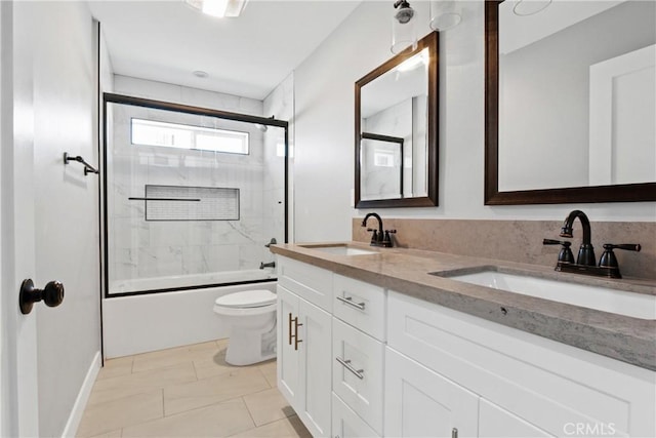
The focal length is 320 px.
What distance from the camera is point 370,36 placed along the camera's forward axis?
6.57 ft

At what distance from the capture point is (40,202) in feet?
3.70

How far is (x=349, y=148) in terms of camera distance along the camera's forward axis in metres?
2.23

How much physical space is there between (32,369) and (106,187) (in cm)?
224

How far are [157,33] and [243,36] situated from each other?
2.10ft

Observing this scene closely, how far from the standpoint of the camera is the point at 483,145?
133cm

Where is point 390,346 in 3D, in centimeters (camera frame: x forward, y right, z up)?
(96, 19, -38)

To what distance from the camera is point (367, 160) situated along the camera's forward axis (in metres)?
2.04

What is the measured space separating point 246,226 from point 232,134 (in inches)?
39.1

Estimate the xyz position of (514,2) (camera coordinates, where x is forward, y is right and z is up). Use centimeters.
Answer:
(123, 72, 84)

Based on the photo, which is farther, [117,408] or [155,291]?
[155,291]

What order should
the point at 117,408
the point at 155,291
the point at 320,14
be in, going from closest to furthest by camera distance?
the point at 117,408, the point at 320,14, the point at 155,291

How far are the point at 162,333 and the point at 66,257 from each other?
137 centimetres

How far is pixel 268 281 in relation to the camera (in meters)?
3.12

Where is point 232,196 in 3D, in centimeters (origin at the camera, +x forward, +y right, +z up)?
(351, -106, 25)

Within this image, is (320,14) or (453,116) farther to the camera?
(320,14)

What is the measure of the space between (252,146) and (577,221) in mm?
3101

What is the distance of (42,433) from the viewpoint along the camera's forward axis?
1.14 m

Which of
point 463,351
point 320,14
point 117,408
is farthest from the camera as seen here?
point 320,14

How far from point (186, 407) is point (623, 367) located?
77.4 inches

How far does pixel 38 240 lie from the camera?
1.10 meters

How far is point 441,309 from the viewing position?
2.60 feet

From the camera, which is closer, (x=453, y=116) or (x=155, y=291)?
(x=453, y=116)
